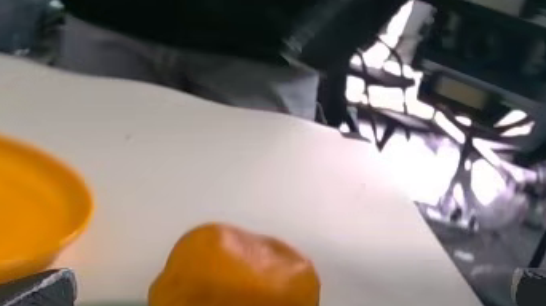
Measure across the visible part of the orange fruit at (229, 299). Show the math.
Real size ≈ 6.6 cm
Edge pixels: (149, 299), (318, 299)
Size in the image = 318 - 149 = 169 px
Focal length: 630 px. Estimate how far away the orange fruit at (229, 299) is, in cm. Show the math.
Depth = focal length * real size / size in the image = 630 * 6.6 / 169 = 24.6 cm
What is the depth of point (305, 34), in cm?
22.1
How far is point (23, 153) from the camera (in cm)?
40.5
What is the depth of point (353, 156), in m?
0.801
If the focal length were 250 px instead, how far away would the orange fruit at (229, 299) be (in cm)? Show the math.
Depth = focal length * real size / size in the image = 250 * 6.6 / 169 = 9.8 cm
